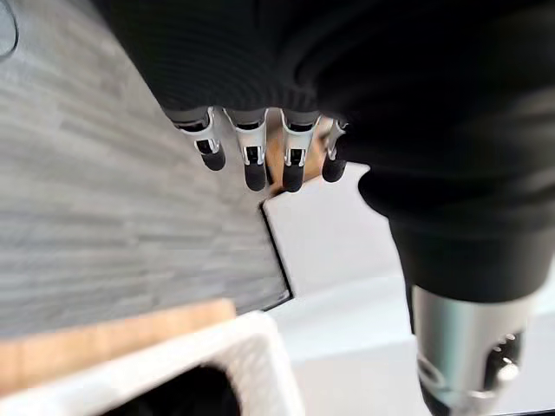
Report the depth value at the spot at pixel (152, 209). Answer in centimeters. It's 91.9 cm away.
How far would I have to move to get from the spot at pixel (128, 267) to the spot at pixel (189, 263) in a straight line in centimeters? 23.3 cm
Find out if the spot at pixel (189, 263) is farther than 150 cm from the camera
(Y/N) N
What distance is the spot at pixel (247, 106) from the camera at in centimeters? Its depth is about 7.3 cm.
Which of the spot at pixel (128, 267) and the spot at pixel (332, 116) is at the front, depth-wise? Should be the spot at pixel (332, 116).
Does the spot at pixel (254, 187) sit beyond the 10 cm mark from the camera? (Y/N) Y
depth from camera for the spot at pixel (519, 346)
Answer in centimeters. 6.1 cm.
